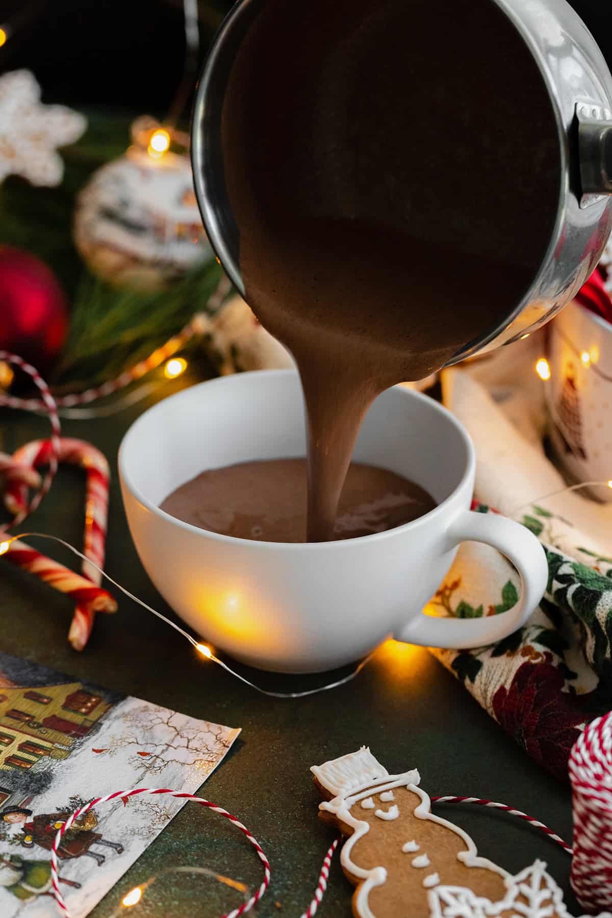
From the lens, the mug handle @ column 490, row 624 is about 0.46 m away.
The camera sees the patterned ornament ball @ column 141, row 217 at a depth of 0.68 m.
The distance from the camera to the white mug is 0.44 m.
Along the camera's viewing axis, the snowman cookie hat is 0.43 m out.
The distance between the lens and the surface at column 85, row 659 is 0.50 m.
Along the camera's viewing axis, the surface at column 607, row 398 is 0.52 m out.
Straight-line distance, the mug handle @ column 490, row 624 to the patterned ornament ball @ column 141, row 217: 0.31 m.
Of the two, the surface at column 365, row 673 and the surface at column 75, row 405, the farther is the surface at column 75, row 405.
